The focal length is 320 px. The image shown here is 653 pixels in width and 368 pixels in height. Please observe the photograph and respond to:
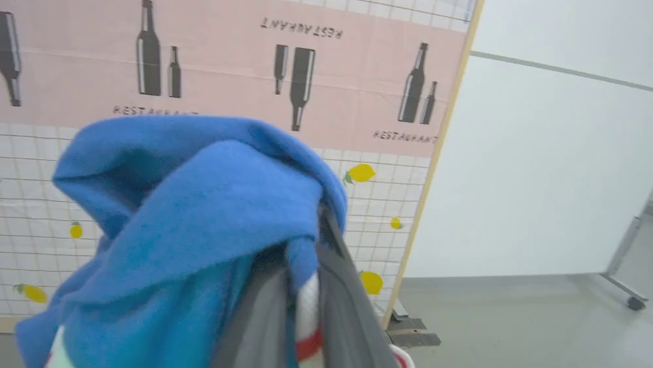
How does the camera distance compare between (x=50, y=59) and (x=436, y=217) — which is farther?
(x=436, y=217)

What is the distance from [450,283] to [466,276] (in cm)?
7.8

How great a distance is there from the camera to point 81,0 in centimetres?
54.0

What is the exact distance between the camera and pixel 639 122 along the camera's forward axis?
1.292 m

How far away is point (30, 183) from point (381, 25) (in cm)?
86.3

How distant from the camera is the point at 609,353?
1190 mm

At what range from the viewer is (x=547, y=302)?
1.426 meters

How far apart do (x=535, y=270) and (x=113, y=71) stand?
1710 millimetres

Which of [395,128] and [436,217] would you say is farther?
[436,217]

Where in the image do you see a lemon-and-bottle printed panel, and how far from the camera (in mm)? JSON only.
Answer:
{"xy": [201, 48], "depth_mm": 632}

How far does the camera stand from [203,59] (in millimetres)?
641

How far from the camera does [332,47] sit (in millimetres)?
708

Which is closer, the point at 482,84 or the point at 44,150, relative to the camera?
the point at 44,150

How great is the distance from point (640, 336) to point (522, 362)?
622 mm

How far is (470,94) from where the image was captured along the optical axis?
105.9cm

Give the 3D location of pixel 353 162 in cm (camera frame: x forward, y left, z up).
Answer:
(82.8, -6.7, 5.8)

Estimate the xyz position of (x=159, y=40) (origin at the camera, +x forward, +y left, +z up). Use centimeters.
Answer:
(60.4, 33.4, 28.9)

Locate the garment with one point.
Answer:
(187, 224)

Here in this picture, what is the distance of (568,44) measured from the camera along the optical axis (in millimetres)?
1083
